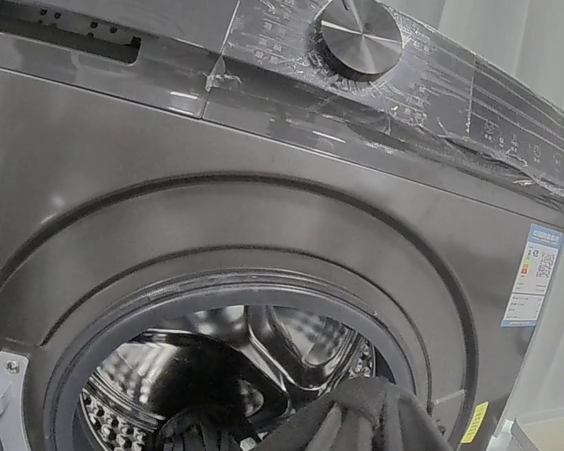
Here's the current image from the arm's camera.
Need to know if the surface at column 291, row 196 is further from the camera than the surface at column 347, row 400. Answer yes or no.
yes
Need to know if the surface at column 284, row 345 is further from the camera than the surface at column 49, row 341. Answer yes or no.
yes
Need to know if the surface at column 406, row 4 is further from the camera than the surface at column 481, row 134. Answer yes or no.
yes
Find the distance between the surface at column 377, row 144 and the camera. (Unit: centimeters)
23.9 centimeters
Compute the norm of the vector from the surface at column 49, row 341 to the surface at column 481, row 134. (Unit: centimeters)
35.7 centimeters
